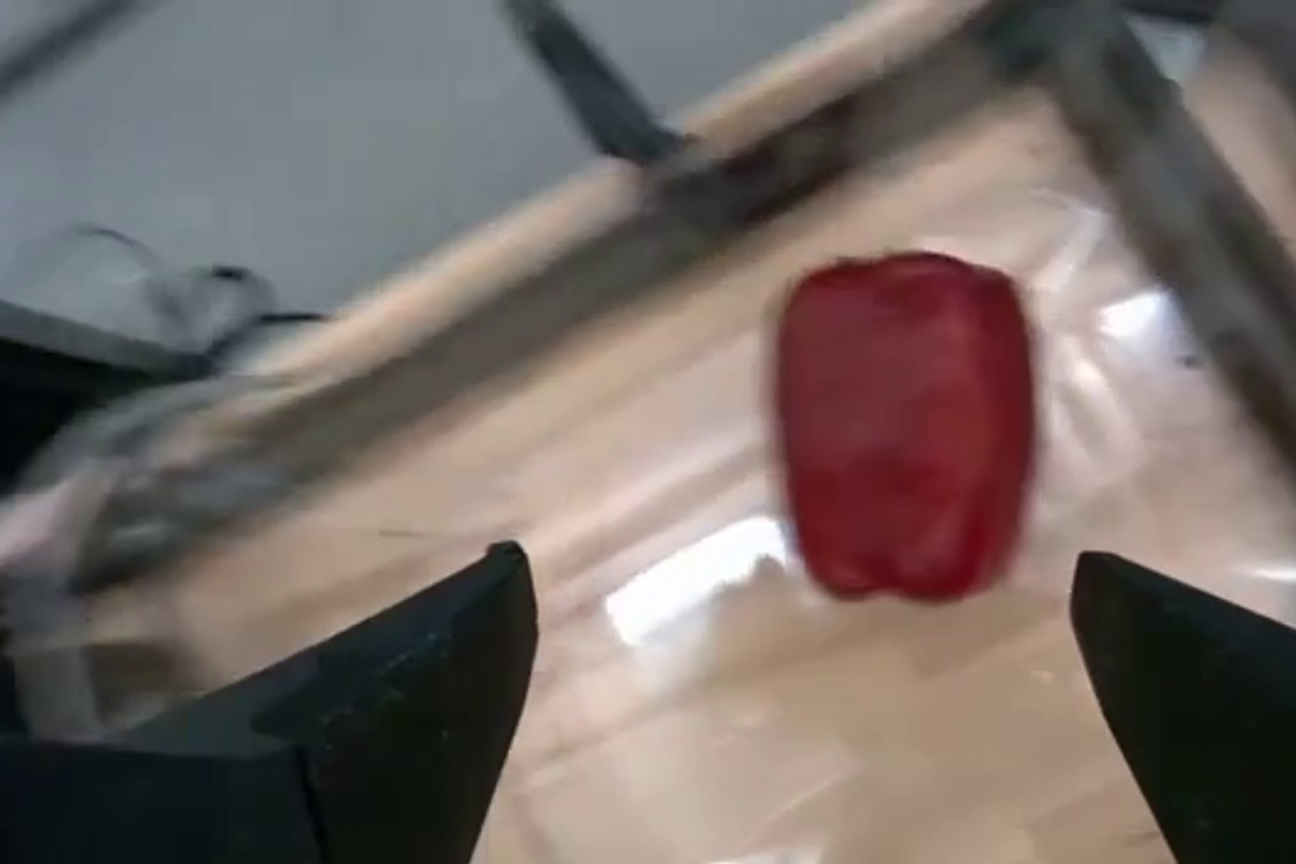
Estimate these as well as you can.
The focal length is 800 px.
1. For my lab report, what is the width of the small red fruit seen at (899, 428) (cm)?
6.7 centimeters wide.
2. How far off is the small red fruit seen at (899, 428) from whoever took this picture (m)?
0.184 meters or so.
